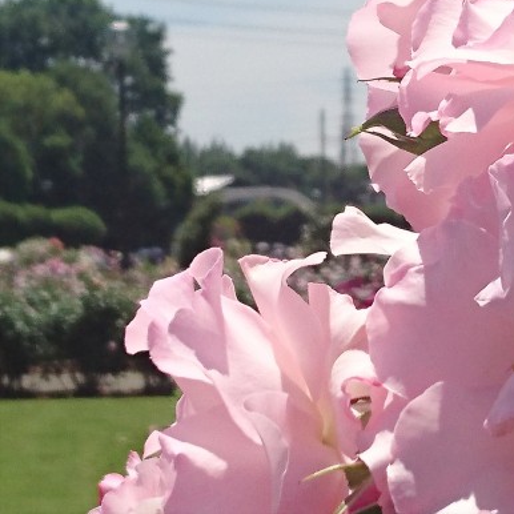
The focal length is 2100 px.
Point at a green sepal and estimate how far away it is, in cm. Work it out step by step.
Pixel: (400, 132)
Edge pixels: (353, 128), (444, 141)
Apparent size = √((444 − 353)² + (141 − 128)²) = 92 px
Real size ≈ 2.5 cm
Depth = focal length × real size ÷ apparent size = 2100 × 2.5 ÷ 92 = 57.1 cm
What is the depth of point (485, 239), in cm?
56.2
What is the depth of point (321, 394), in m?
0.57
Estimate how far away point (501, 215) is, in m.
0.56
